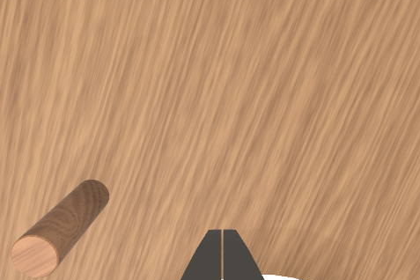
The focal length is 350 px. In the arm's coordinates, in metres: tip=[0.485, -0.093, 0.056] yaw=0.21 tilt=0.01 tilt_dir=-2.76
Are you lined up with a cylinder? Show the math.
Cylinder: pixel (59, 230)
Going straight down, the gripper lands at: (223, 155)
Gap right in the image ≈ -0.091 m
Gap up in the image ≈ -0.023 m
Image right, in the arm's axes = (cos(yaw), sin(yaw)) = (cos(0.21), sin(0.21)) = (0.978, 0.208)
Image up, in the arm's axes = (-sin(yaw), cos(yaw)) = (-0.208, 0.978)
Move = gap right · image right + gap up · image up = -0.091 · (0.978, 0.208) + (-0.023) · (-0.208, 0.978) = (-0.084, -0.041) m
Target = tip + move = (0.485, -0.093) + (-0.084, -0.041) = (0.401, -0.134) m
Length of the move = √((-0.084)² + (-0.041)²) = 0.093 m
Lined up (within 0.02 m)? 0.093 ≥ 0.02, so no
